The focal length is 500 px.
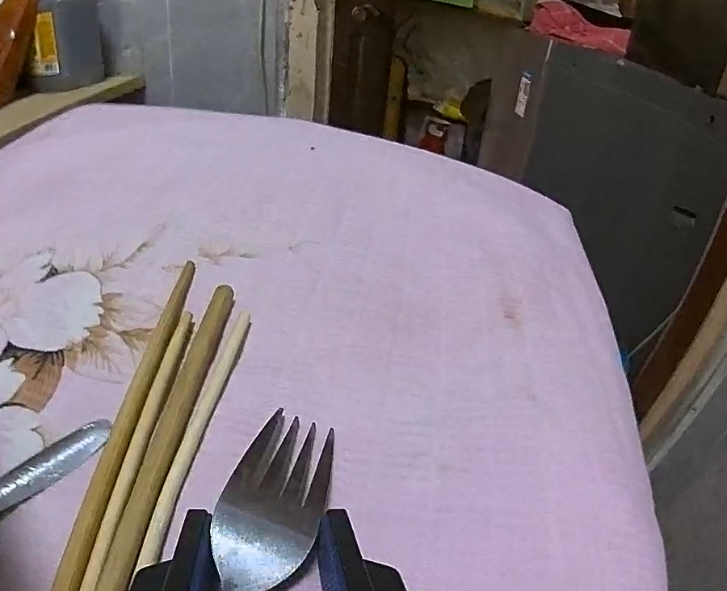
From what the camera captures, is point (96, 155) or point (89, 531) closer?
point (89, 531)

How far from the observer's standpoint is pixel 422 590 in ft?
0.367

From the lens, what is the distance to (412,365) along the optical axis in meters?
0.183

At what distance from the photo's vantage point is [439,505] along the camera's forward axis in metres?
0.135

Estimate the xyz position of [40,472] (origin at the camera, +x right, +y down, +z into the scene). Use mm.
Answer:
(-98, 52, 122)

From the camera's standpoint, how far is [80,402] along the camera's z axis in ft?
0.486

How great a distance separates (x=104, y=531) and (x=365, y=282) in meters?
0.150

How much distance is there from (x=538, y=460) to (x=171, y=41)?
673 mm

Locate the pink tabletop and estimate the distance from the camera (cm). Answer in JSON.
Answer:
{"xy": [426, 309], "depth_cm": 21.3}

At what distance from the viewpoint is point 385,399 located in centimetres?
16.7

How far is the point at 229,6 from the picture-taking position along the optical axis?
22.02 inches

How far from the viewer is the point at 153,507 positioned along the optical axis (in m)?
0.117

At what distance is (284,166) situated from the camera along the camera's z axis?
31.5 cm

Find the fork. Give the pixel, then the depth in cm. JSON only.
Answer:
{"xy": [268, 504], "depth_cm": 11.2}

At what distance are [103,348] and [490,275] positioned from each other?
0.182m

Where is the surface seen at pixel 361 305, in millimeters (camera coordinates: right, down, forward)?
(-1, 4, 209)

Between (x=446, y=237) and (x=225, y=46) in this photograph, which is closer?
(x=446, y=237)

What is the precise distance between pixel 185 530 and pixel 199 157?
0.275 metres

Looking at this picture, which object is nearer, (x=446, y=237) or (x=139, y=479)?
(x=139, y=479)
